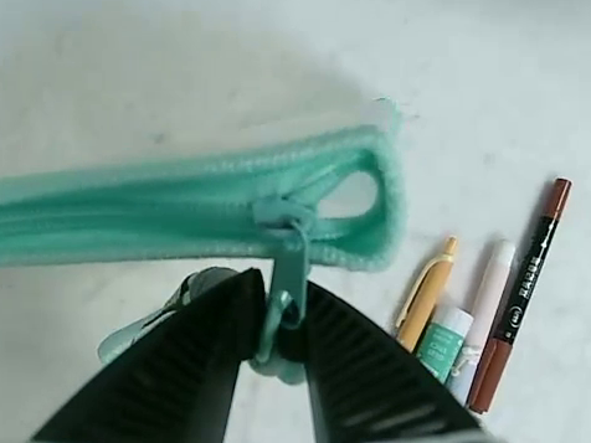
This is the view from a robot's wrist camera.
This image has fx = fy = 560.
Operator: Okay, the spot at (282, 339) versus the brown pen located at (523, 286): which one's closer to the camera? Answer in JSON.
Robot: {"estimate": "spot at (282, 339)"}
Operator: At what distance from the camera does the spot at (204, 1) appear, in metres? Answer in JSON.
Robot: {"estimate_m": 0.311}
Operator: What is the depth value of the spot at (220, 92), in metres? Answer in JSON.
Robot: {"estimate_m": 0.309}
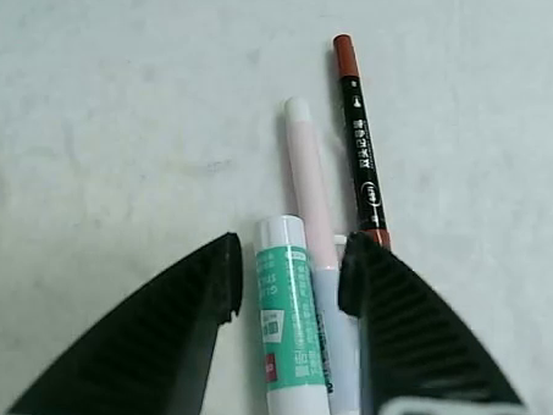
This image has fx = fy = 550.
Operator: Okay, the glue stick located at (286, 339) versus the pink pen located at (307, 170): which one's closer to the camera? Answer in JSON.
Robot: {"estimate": "glue stick"}
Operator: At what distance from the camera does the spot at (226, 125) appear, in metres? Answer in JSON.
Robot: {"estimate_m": 0.278}
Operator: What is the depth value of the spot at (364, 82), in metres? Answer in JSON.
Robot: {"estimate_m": 0.304}
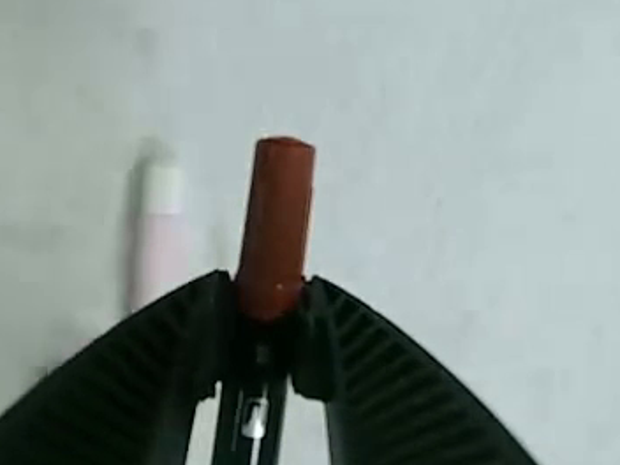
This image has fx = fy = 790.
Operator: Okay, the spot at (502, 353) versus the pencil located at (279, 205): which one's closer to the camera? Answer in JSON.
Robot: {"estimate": "pencil located at (279, 205)"}
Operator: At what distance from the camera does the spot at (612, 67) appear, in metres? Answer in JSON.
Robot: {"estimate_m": 0.292}
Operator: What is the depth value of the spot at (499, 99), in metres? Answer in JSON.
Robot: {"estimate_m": 0.281}
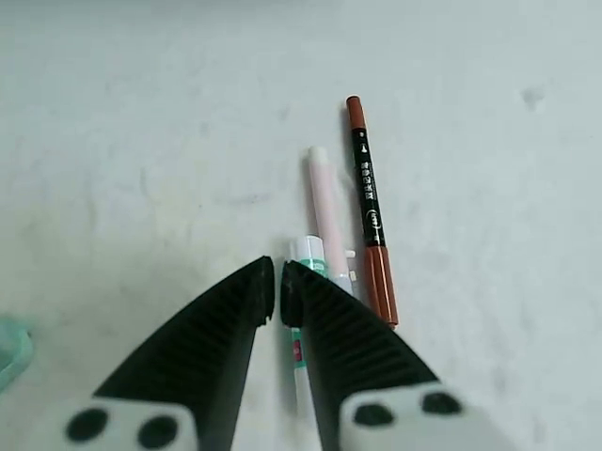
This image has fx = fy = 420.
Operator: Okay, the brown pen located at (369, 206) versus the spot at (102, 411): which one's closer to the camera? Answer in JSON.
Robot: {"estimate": "spot at (102, 411)"}
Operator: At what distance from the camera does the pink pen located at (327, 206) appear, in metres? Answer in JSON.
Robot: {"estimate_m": 0.261}
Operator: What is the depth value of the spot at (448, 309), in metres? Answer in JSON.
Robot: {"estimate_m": 0.253}
